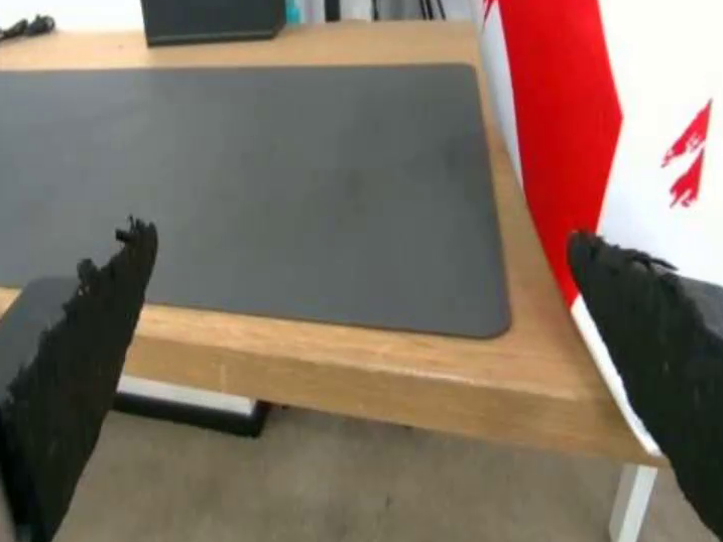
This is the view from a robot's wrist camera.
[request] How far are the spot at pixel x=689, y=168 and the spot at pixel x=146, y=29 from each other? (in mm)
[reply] Just about 748 mm.
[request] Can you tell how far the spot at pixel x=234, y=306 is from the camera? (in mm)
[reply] Somewhere near 253 mm.
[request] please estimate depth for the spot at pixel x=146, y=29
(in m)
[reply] That's 0.714 m.
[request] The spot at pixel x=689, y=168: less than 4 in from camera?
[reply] no
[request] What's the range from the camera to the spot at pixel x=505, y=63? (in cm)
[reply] Roughly 22.3 cm from the viewpoint.
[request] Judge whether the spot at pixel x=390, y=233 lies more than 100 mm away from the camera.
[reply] yes
